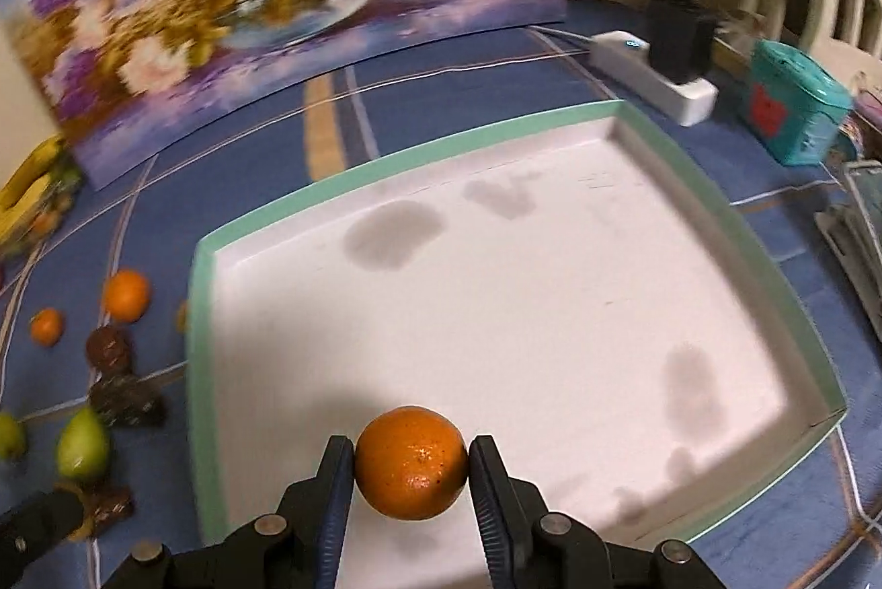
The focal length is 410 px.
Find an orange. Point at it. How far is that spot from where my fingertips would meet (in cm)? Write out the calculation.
Where the fingertips would meet: at (410, 454), depth: about 12.9 cm
Orange: at (410, 466), depth: about 10.6 cm
Ahead = object depth - fingertip depth = 10.6 - 12.9 = -2.3 cm
Right of the fingertips: about 0.0 cm
Down from the fingertips: about -0.3 cm
Straight-line distance = sqrt(ahead^2 + right^2 + down^2) = sqrt((-2.3)^2 + 0.0^2 + (-0.3)^2) = 2.3 cm
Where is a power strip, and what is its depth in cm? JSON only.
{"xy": [616, 53], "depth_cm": 25.0}
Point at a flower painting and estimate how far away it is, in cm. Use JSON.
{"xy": [197, 41], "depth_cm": 29.3}
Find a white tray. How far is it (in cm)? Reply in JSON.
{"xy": [548, 281], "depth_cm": 19.7}
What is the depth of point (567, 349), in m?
0.179
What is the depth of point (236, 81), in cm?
33.8
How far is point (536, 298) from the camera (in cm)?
19.4
